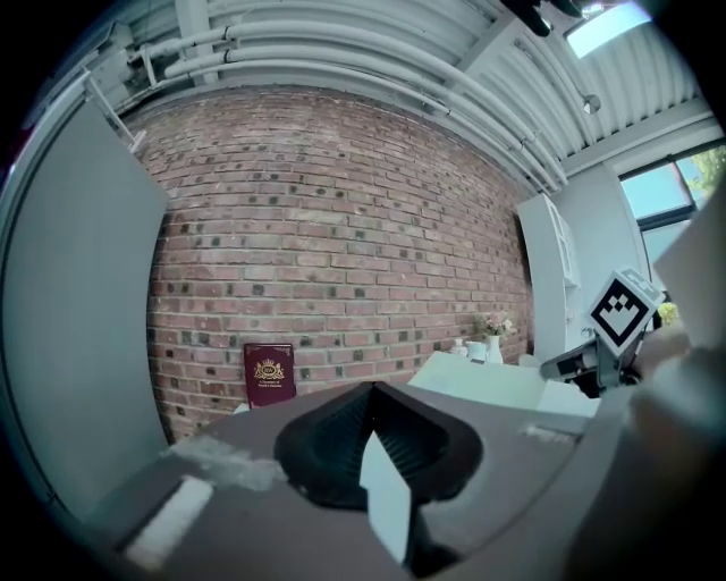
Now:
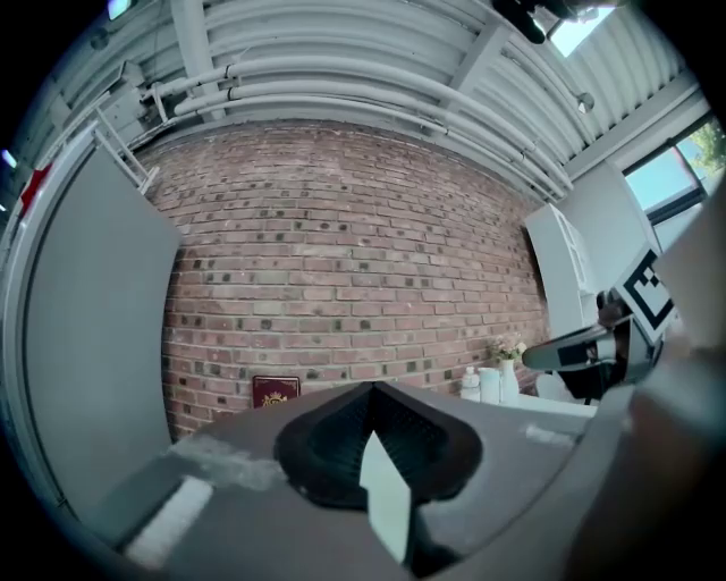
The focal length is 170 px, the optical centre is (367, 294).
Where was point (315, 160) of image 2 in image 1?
[313, 126]
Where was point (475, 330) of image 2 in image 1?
[464, 306]
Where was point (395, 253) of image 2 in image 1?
[391, 224]
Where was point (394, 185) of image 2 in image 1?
[392, 157]
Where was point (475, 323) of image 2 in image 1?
[464, 299]
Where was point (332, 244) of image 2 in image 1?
[328, 210]
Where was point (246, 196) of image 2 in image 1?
[239, 159]
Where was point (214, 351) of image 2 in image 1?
[203, 319]
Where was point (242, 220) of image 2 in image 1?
[233, 183]
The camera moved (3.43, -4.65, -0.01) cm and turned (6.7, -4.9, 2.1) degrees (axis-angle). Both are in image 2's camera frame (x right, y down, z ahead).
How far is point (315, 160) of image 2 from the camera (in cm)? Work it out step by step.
Match in image 1: (313, 126)
Lens distortion: too large to triangulate
Estimated depth ≈ 76.0 cm
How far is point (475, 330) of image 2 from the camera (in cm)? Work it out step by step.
Match in image 1: (464, 306)
Lens distortion: too large to triangulate
Estimated depth ≈ 73.9 cm
